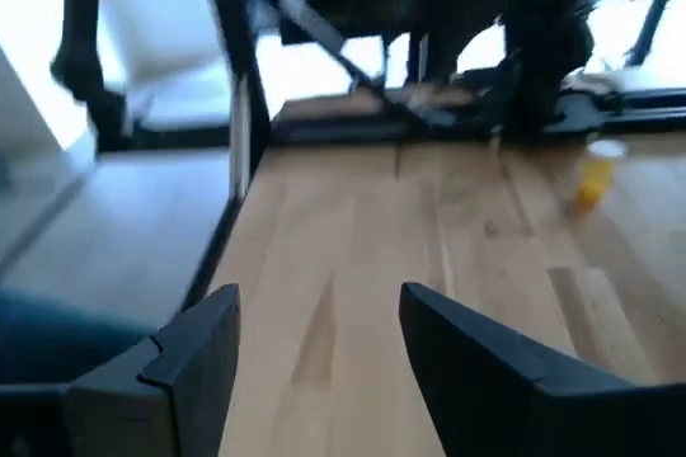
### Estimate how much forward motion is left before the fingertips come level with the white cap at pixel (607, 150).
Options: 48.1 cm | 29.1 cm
29.1 cm

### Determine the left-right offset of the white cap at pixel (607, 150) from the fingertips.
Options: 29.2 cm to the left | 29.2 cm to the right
29.2 cm to the right

